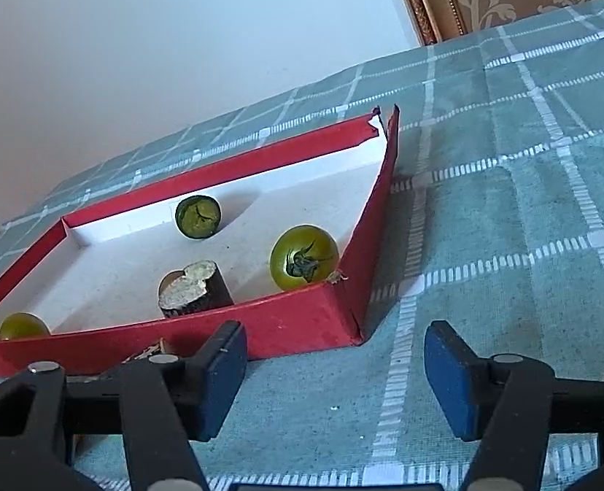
Input: Please identify which of the surface at column 400, row 465 and the surface at column 204, row 282 is nearest the camera. Return JSON.
Output: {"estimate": "surface at column 400, row 465"}
Input: Please determine how far apart the surface at column 354, row 168 and the surface at column 516, row 114 are. (in centimeters) Return JSON.
Output: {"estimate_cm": 12.0}
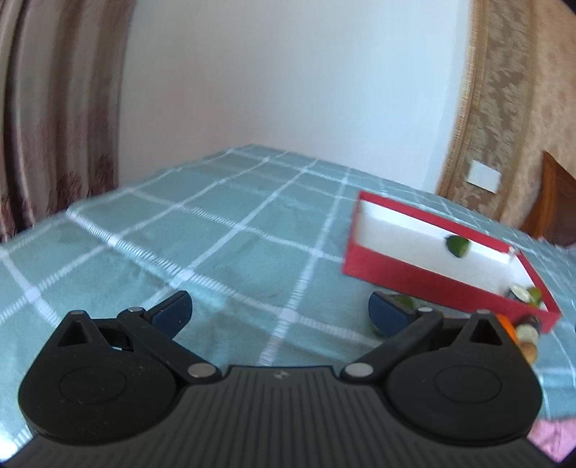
Input: Please identify which of the surface at column 478, row 109 and the surface at column 304, row 288 is nearest the camera. Return JSON.
Output: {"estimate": "surface at column 304, row 288"}
Input: Please determine how far apart the surface at column 478, row 109 and the surface at column 304, row 288 are. (in centimeters) Return JSON.
Output: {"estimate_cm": 94.5}
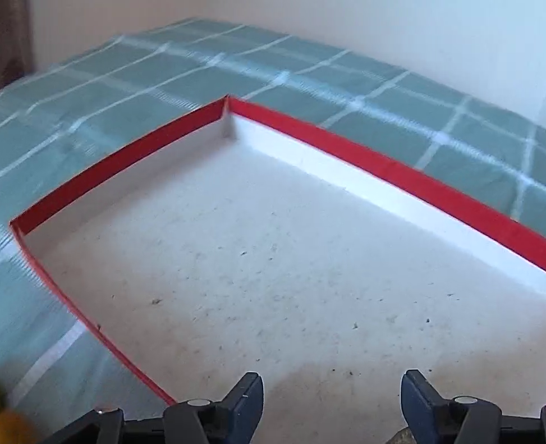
Input: Please identify which of the surface at column 424, row 339 and the surface at column 99, row 238 is nearest the camera. Return JSON.
Output: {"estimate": "surface at column 424, row 339"}
Input: Please determine how far apart the surface at column 424, row 339 and the surface at column 17, row 277 are. (in centimeters) Return JSON.
Output: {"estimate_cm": 22.9}
